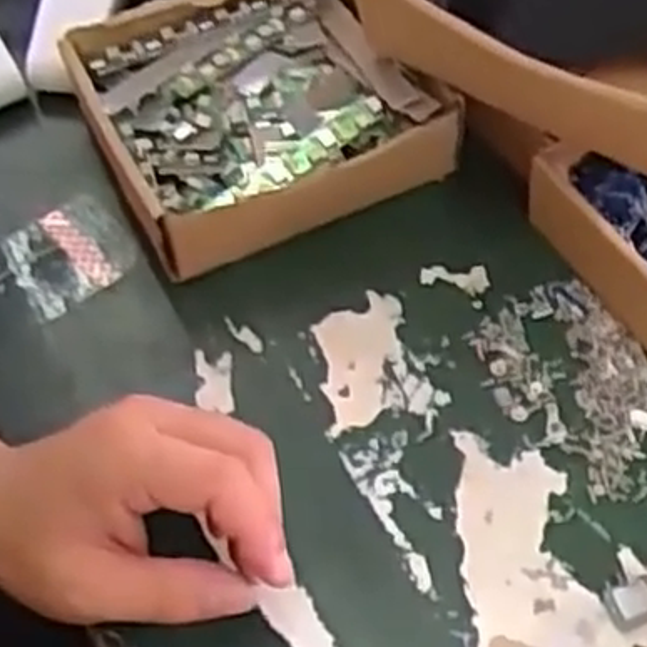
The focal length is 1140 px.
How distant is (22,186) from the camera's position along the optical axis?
0.61 meters

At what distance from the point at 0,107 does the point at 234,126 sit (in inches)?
5.43

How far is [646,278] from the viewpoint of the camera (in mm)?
516

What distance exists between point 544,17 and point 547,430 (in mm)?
221

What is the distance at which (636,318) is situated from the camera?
21.08 inches

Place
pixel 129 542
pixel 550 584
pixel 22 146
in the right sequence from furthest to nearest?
1. pixel 22 146
2. pixel 550 584
3. pixel 129 542

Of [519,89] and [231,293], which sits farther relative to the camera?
[231,293]

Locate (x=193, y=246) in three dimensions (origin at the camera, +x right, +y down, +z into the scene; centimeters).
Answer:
(-6.2, -3.7, 56.0)

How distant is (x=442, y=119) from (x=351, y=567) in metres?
0.22

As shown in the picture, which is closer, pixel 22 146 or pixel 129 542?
pixel 129 542

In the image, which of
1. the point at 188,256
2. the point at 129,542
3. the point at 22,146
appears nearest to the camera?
the point at 129,542

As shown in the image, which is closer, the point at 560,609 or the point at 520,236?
the point at 560,609

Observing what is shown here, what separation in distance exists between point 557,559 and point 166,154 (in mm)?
282

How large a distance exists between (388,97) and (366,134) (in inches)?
0.83

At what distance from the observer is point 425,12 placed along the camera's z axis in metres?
0.51

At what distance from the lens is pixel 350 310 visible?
0.56m

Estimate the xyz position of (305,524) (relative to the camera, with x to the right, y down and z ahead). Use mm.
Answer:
(-8, 89, 509)

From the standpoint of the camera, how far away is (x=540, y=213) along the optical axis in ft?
1.83

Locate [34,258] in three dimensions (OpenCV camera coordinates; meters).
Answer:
(-0.141, -0.032, 0.581)

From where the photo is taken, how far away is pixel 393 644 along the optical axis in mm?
477

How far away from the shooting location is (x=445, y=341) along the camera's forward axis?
55.3cm

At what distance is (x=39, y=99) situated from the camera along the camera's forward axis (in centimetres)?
64.1

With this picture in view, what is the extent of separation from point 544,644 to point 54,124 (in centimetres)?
37.7
